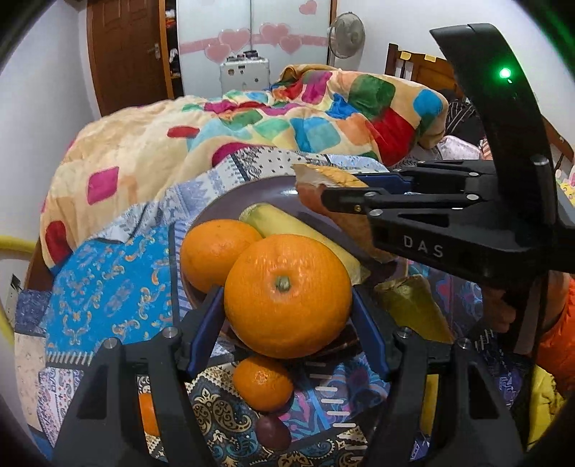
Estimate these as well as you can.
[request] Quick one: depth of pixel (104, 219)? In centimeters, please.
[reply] roughly 32.7 centimetres
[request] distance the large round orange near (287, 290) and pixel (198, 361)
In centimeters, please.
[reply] roughly 4.6 centimetres
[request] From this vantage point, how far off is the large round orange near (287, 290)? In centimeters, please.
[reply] roughly 9.0 centimetres
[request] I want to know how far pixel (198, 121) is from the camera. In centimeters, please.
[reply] roughly 54.5 centimetres
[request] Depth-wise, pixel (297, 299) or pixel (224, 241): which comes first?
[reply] pixel (297, 299)
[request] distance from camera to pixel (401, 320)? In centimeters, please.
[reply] roughly 10.5 centimetres
